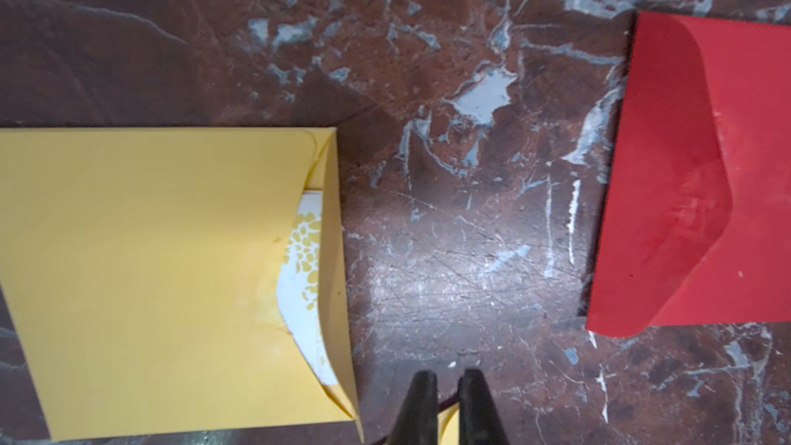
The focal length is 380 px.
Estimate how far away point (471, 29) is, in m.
0.121
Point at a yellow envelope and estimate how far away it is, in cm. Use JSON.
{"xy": [137, 225], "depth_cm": 12.5}
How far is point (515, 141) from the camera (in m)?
0.132
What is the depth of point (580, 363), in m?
0.161
